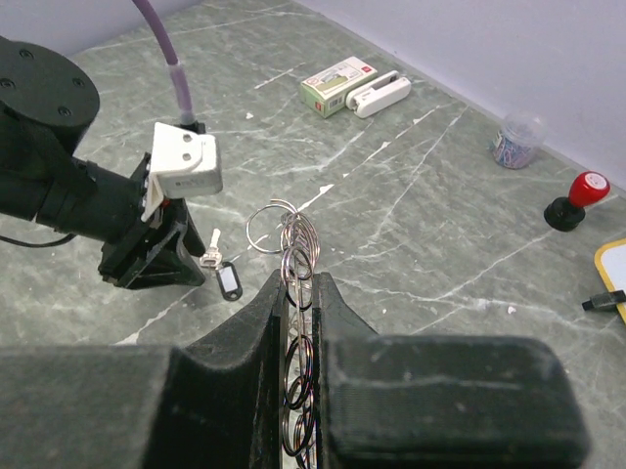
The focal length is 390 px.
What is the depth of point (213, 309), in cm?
41.1
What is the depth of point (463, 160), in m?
0.539
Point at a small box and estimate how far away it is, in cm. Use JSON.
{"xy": [325, 90], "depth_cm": 55.7}
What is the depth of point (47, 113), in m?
0.215
